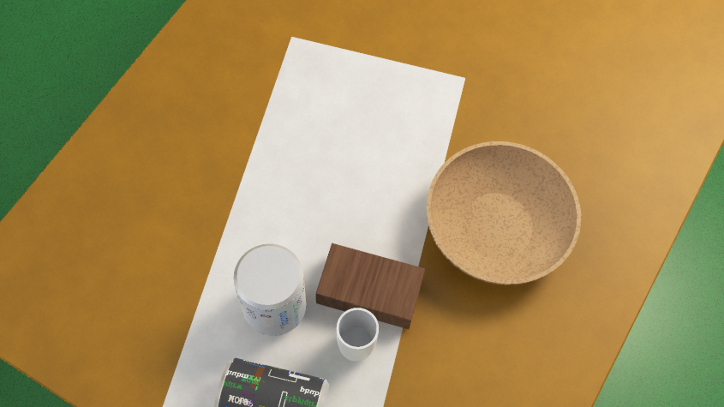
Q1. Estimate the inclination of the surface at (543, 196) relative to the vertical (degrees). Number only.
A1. 49

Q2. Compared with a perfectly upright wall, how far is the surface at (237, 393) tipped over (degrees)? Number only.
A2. 81

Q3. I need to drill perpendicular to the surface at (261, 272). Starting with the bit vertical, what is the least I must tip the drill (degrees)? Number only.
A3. 0

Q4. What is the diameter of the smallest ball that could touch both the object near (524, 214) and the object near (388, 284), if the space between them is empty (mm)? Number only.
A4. 26

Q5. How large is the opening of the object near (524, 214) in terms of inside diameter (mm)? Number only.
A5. 172

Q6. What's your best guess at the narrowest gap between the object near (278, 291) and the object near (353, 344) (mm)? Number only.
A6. 45

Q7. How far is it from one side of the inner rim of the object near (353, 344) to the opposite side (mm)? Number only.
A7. 41

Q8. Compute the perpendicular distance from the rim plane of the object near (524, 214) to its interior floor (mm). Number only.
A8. 49

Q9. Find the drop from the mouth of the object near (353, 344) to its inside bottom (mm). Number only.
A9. 60

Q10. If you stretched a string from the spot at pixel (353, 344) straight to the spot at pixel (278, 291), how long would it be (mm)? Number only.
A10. 135

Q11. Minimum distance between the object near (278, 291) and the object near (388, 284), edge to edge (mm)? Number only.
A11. 11

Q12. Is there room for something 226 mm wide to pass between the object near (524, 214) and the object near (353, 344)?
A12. No

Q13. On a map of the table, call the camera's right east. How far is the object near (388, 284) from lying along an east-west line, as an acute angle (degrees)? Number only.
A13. 16

